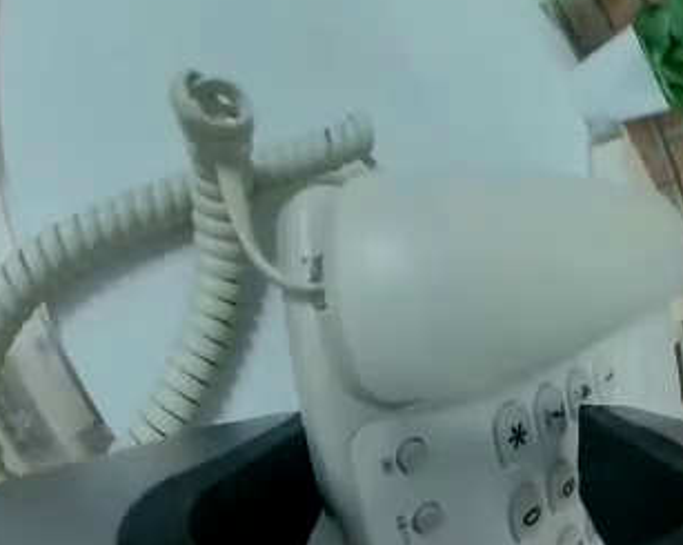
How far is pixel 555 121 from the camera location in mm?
250

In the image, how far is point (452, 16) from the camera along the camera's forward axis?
19.5 cm

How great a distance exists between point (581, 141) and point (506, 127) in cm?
16.5

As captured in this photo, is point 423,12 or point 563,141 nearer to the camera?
point 423,12

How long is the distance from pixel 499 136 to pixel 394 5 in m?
0.107

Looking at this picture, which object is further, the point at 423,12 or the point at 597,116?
the point at 597,116

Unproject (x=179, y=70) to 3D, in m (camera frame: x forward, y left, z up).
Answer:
(0.106, 0.059, 0.066)

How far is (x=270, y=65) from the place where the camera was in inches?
4.82

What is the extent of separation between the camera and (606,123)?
28.6cm

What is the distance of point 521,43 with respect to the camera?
249 millimetres

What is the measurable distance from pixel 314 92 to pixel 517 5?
324 mm

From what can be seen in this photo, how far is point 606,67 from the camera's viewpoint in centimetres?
24.8

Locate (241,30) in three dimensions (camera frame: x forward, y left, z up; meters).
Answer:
(0.118, 0.045, 0.093)

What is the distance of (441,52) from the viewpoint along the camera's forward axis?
17.9 centimetres

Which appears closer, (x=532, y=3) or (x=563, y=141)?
(x=563, y=141)

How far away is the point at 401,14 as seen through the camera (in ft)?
0.549

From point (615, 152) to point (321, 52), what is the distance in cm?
31.1
